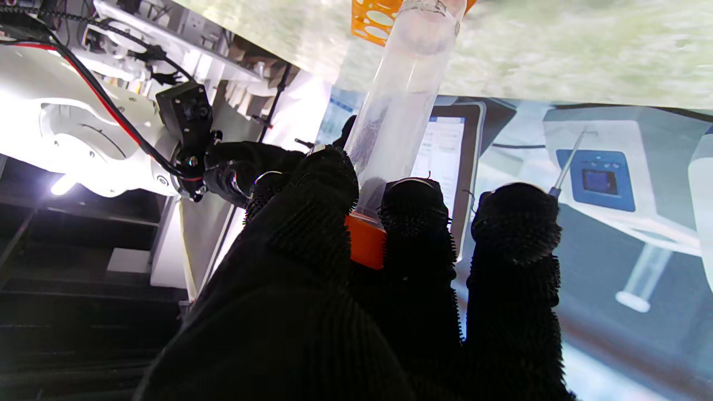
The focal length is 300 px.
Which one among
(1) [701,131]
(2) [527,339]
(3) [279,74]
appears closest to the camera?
(2) [527,339]

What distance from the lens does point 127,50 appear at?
1.59 m

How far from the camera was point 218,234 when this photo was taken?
1.47 meters

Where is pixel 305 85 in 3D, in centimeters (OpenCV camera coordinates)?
(-20.0, -47.8, 127.6)

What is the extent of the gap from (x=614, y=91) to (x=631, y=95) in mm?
19

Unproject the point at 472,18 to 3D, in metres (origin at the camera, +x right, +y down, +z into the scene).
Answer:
(0.137, -0.208, 0.347)

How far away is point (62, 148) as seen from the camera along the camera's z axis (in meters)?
0.28

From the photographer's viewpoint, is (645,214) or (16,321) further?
(16,321)

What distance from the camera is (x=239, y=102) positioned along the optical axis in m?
1.71

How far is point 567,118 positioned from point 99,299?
13.257 ft

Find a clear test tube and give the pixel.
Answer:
(400, 100)

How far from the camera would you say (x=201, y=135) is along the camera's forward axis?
0.938 feet

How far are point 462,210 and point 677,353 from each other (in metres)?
0.40

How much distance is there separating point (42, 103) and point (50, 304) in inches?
148.50

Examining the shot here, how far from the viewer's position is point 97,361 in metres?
2.52

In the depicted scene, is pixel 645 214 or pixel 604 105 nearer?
pixel 645 214

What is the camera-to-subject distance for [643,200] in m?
0.47

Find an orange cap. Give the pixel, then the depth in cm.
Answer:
[365,244], 12.5 cm

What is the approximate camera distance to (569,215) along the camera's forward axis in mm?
546
